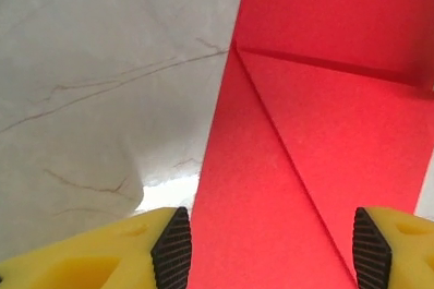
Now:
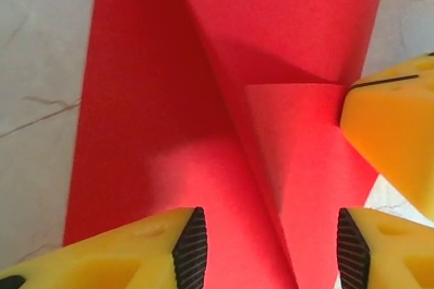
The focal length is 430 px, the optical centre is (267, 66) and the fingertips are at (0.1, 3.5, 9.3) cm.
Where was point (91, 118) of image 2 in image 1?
[233, 64]
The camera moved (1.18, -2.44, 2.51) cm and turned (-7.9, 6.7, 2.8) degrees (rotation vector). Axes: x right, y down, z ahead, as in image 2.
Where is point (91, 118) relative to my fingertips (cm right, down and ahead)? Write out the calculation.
In image 1: (233, 64)
Lens distortion: small
Corrected for the turn = (233, 64) rotated by (7.9, -6.7, -2.8) degrees = (179, 7)
Parallax in y = 7 - 118 = -111 px
Pixels from centre = 7 - 66 = -59 px
Depth = (focal length × move down - pixels from centre × move ahead) / parallax = (430 × (-2.44) - (-59) × 2.51) / (-111) = (-1049.2 - (-148.09)) / (-111) = -901.11 / (-111) = 8.1 cm
Right of the camera = (x - centre x) × depth / focal length = (91 - 267) × 8.1 / 430 = -3.3 cm
Down from the camera = (y - centre y) × depth / focal length = (118 - 66) × 8.1 / 430 = 1.0 cm
Offset = (right, down, depth) - fingertips = (-3.3, 1.0, 8.1) - (0.1, 3.5, 9.3) = (-3.4, -2.5, -1.2) cm
Between the fingers? no
